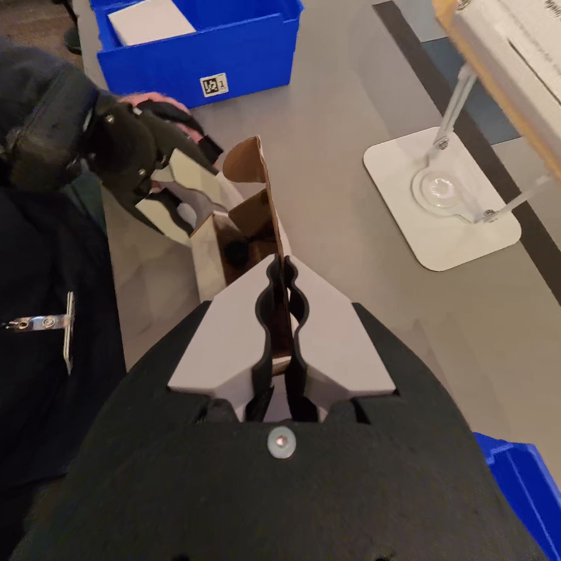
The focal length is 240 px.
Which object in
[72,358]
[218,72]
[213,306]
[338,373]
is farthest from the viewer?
[218,72]

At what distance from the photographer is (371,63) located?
44.0 centimetres

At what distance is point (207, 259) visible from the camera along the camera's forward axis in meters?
0.23

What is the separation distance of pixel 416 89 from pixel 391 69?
0.06 meters

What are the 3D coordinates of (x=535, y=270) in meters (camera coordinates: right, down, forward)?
(0.362, -0.014, 0.333)

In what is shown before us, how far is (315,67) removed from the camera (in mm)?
436

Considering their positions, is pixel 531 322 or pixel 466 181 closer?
pixel 531 322

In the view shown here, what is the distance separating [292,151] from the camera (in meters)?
0.39

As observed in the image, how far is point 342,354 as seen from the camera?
0.07 meters

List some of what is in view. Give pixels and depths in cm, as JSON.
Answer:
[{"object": "thin upright brown lid panel", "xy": [273, 212], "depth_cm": 14.6}]

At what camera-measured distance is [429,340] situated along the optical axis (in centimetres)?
30.7

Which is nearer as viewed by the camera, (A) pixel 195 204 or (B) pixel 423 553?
(B) pixel 423 553

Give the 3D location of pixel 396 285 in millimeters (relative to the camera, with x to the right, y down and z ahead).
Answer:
(161, 7, 326)

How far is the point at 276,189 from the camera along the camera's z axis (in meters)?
0.37

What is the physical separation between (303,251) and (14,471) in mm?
418

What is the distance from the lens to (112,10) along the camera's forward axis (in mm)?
395

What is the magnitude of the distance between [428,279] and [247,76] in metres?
0.43

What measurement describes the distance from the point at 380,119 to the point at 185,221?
1.232 feet
